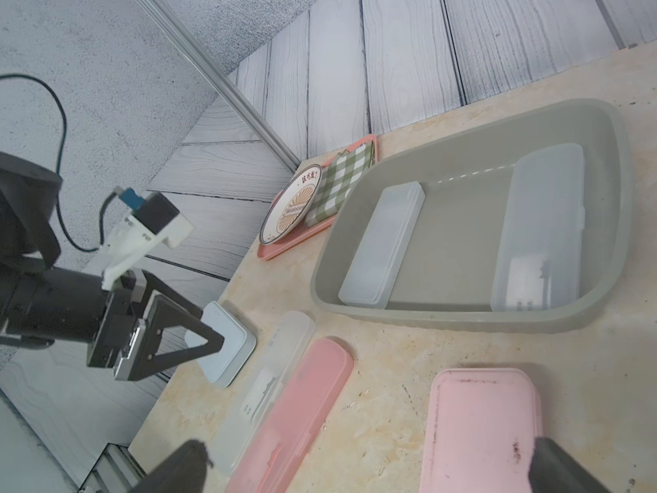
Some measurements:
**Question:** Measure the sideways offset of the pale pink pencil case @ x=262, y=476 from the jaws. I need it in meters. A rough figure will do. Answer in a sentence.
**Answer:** Measured left/right from the fingertips, the pale pink pencil case @ x=262, y=476 sits 0.12 meters left.

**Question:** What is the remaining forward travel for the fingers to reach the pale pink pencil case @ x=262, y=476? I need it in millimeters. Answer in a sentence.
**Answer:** The approach-axis offset between the TCP and the pale pink pencil case @ x=262, y=476 is 168 millimeters.

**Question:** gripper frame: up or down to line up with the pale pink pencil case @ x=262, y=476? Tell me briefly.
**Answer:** Move the gripper down.

